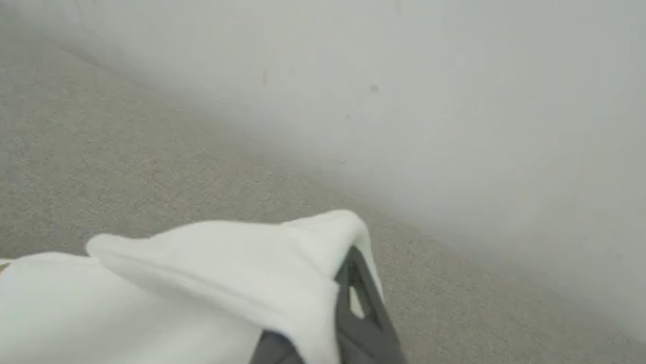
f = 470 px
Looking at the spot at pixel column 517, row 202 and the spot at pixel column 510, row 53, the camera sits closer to the spot at pixel column 510, row 53.
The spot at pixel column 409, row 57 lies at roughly eighteen inches from the camera.
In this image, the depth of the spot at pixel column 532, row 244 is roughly twenty inches.
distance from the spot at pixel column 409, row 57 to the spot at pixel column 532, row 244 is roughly nine inches
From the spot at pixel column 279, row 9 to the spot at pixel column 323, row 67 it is three inches.
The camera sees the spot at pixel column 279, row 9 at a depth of nineteen inches.
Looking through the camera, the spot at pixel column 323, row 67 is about twenty inches away.
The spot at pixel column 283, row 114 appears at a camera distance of twenty-two inches.
